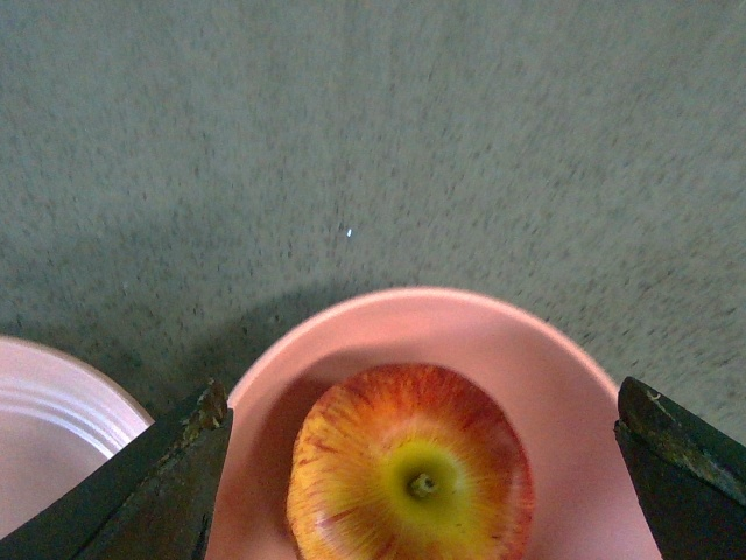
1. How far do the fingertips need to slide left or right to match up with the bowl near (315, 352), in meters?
0.026 meters left.
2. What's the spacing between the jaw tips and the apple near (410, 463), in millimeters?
31 millimeters.
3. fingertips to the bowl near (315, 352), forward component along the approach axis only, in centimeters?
3.5 centimeters.
